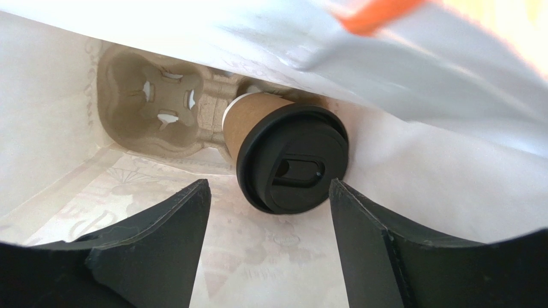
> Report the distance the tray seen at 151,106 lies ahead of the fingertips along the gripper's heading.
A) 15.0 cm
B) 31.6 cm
A
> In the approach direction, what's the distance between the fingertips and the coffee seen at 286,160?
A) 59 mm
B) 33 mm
B
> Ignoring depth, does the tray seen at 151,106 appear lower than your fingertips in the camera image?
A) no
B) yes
A
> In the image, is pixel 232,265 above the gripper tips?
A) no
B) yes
A
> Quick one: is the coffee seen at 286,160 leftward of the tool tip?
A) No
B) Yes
A
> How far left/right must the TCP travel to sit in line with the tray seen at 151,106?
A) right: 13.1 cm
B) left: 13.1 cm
B
